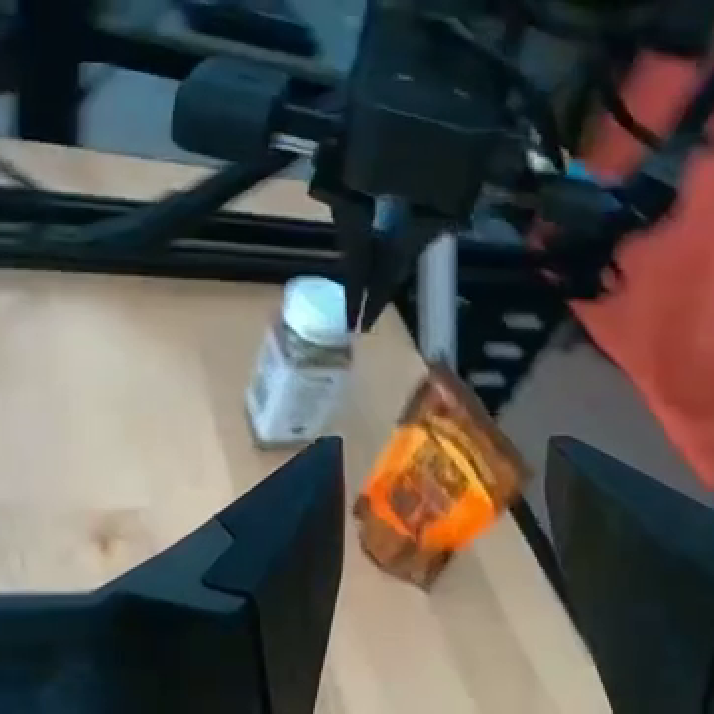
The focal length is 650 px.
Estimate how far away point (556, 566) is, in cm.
42.4
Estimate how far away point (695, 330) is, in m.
1.976
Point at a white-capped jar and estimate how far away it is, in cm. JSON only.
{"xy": [300, 357], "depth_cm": 35.7}
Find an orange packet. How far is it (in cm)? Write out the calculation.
Pixel: (427, 478)
Edges: (387, 440), (481, 534)
Apparent size = sqrt((481 - 387)**2 + (534 - 440)**2) = 133 px
True size ~ 7.1 cm
Distance = focal length * true size / apparent size = 650 * 7.1 / 133 = 34.7 cm
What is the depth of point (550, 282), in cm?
67.9
